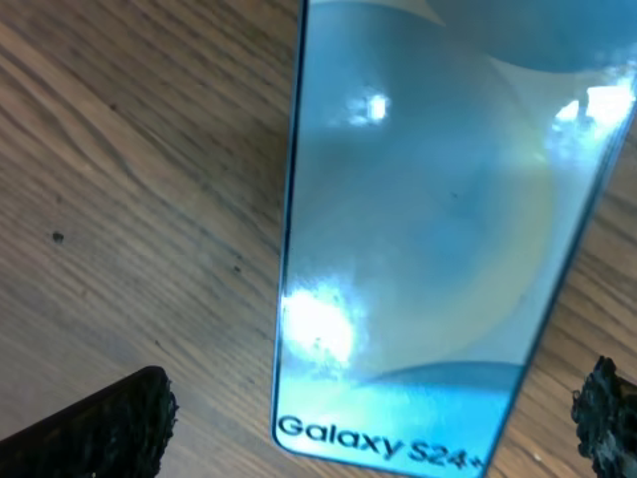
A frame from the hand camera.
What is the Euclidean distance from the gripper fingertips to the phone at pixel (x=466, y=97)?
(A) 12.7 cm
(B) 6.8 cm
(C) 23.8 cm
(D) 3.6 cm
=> B
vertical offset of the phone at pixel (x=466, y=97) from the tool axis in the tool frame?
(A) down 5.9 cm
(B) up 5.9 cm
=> B
